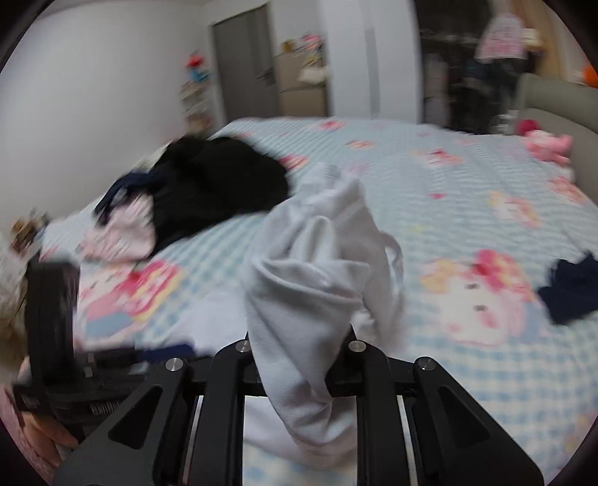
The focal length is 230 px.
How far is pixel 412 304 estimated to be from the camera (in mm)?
254

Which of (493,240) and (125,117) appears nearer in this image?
(493,240)

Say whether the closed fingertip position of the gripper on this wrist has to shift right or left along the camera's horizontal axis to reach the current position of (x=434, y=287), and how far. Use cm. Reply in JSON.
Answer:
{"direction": "right", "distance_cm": 18.7}

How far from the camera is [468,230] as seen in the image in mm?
364

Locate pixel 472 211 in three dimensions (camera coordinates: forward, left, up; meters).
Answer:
(0.411, -0.401, 0.070)

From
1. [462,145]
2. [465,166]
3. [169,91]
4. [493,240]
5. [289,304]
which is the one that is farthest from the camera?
[169,91]

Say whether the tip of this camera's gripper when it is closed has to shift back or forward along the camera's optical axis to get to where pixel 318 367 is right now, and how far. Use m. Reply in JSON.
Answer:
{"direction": "back", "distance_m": 0.061}

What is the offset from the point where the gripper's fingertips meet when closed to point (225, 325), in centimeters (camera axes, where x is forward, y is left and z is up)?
(12.5, 8.7, -6.3)

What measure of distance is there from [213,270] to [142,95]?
2442 mm

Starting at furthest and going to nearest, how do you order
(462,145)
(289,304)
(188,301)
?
(462,145) > (188,301) > (289,304)

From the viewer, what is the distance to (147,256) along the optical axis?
37.1 centimetres

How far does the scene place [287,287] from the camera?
0.068m

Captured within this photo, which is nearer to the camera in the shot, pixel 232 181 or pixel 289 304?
pixel 289 304

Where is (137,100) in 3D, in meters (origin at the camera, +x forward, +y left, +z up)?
(1.540, 1.588, 1.415)

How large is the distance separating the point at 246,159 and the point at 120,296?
1.144 feet

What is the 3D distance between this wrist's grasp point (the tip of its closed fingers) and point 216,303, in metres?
0.190

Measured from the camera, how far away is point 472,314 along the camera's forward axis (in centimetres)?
22.4

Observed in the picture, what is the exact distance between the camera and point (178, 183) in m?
0.446

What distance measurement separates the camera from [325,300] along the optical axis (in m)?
0.068

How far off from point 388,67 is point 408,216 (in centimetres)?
182.1

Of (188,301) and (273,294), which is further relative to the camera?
(188,301)

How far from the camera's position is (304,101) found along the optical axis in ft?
6.319

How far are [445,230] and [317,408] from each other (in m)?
0.413

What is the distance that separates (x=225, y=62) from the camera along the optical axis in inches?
86.87

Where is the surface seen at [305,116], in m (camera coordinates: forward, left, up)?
(2.016, -0.080, 1.236)

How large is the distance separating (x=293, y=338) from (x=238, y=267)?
0.281m

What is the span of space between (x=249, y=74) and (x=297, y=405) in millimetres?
3109
